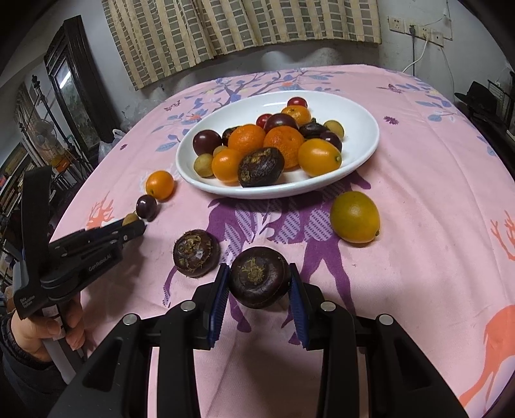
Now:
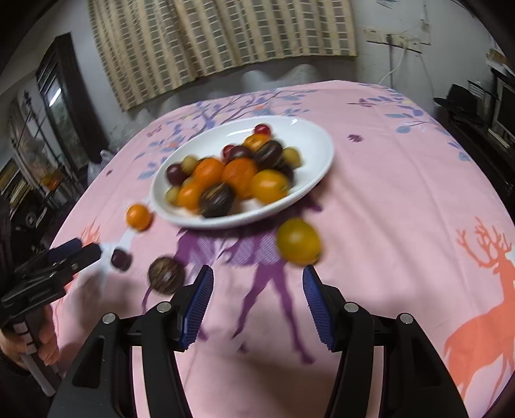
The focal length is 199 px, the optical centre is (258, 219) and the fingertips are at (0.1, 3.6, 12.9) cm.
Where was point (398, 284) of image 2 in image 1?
[450, 268]
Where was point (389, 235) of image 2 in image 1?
[437, 217]
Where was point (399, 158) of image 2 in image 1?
[435, 144]
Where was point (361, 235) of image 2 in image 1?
[412, 215]
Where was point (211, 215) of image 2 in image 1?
[253, 184]
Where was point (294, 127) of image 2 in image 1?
[332, 102]
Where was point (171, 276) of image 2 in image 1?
[203, 255]
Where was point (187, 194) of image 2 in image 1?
[223, 160]
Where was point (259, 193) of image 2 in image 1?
[308, 162]
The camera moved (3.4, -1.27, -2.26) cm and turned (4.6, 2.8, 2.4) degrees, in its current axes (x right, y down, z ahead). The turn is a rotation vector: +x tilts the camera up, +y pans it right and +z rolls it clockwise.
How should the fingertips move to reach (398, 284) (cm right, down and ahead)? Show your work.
Same point in image 1: (450, 268)
Lens distortion: too large to triangulate
Estimated depth: about 12.5 cm
Right of the camera: about 11.4 cm
Down from the camera: about 5.3 cm
From the fingertips = (right, down, depth) - fingertips = (11.4, 5.3, 12.5) - (0.1, 3.6, 12.9) = (11.3, 1.7, -0.4) cm
Is that point where the fingertips would close? no
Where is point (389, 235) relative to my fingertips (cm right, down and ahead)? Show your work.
Same point in image 1: (437, 217)
Lens distortion: too large to triangulate
Estimated depth: about 15.5 cm
Right of the camera: about 12.1 cm
Down from the camera: about 1.5 cm
From the fingertips = (right, down, depth) - fingertips = (12.1, 1.5, 15.5) - (0.1, 3.6, 12.9) = (12.0, -2.1, 2.6) cm
Is that point where the fingertips would close? no
